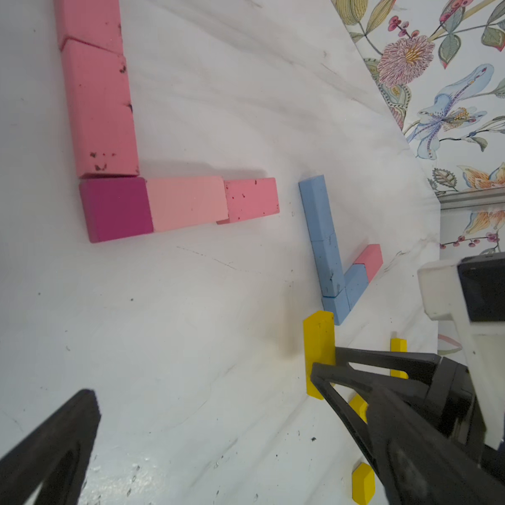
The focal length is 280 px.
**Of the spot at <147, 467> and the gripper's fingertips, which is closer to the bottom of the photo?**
The spot at <147, 467>.

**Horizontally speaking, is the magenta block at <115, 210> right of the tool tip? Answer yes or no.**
No.

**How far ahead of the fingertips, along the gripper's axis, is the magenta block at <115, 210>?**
Approx. 0.076 meters.

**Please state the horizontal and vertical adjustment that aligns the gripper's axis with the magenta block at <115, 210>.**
Left: 0.061 meters / up: 0.037 meters.

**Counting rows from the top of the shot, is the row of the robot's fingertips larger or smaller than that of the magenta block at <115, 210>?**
Larger.

